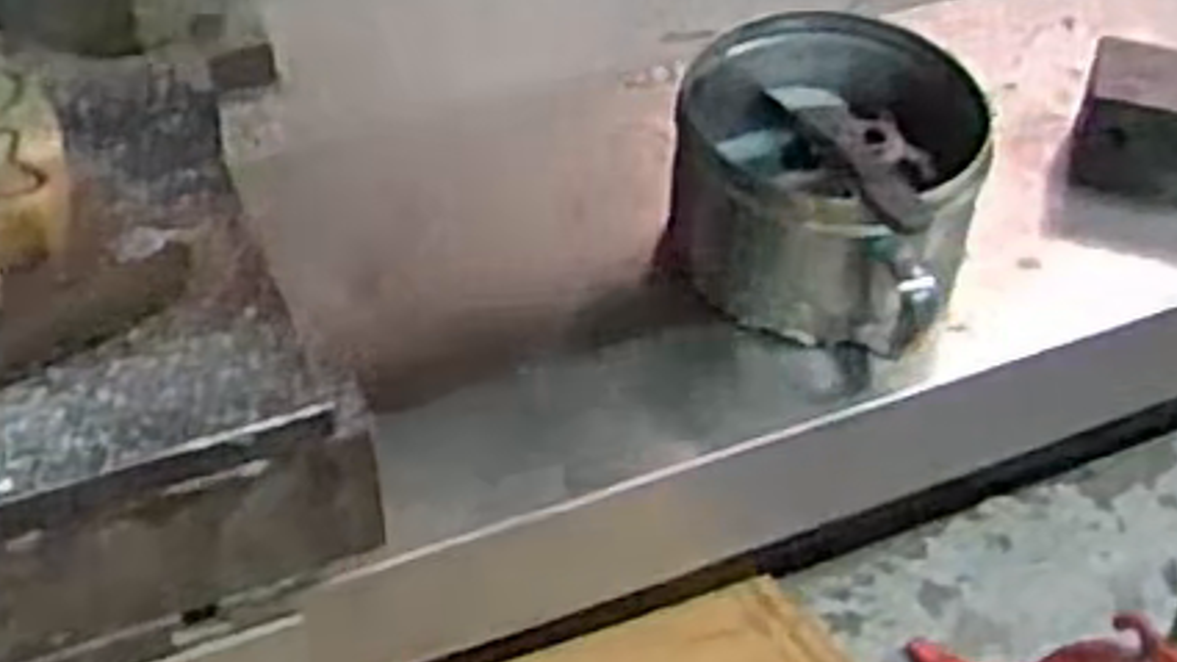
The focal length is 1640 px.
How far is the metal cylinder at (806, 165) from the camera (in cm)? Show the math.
Endpoints: (825, 12), (825, 349)
Real span ≈ 14.8 cm
Span in pixels = 349 - 12 = 337 px
Depth = focal length * real span / span in pixels = 1640 * 14.8 / 337 = 72.0 cm
